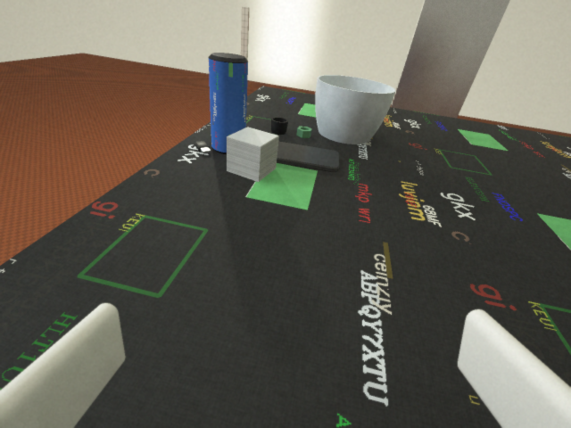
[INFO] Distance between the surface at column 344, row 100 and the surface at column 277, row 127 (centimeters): 13cm
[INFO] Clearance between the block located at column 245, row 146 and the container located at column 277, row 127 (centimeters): 13cm
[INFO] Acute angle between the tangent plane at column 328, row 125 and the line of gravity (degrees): 17°
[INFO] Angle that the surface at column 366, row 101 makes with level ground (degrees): 87°
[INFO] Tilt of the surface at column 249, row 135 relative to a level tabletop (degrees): 0°
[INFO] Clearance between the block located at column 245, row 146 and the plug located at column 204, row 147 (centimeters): 5cm
